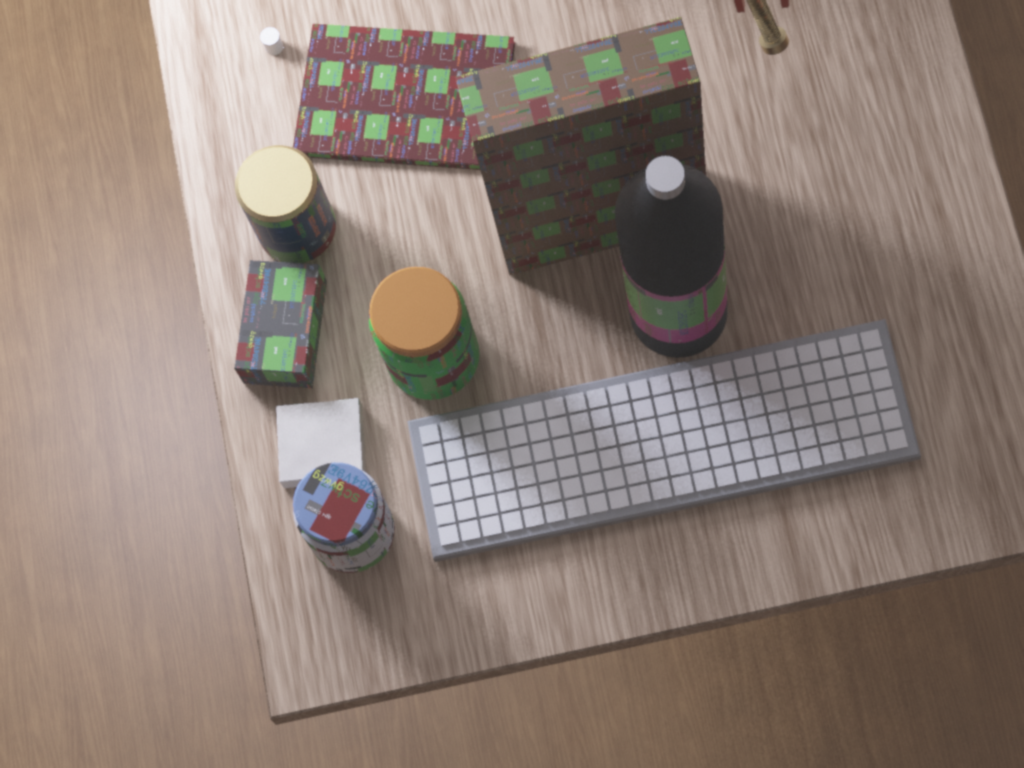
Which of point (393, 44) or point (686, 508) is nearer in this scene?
point (686, 508)

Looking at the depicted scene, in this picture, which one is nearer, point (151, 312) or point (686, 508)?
point (686, 508)

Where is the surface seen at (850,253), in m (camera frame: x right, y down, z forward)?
(0.305, -0.118, 2.240)

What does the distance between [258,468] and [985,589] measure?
40.24 inches

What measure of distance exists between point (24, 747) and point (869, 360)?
1.240 m

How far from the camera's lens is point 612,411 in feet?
7.217

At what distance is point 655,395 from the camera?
86.63 inches

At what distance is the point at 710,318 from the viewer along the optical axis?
2160mm

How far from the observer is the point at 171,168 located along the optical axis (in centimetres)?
315.1

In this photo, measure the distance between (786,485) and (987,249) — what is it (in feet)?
0.941

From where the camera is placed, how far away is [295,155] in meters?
2.204

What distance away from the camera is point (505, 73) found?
6.571ft

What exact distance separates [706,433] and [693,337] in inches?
3.34

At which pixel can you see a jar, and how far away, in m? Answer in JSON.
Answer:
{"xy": [424, 333], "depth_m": 2.121}

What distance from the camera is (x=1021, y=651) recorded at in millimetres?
2849

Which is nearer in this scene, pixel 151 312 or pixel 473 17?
pixel 473 17

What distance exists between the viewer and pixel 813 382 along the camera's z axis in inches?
86.22

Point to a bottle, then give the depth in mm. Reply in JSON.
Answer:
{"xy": [673, 257], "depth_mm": 2001}

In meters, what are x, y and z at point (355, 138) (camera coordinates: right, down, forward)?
(-0.145, -0.228, 2.312)
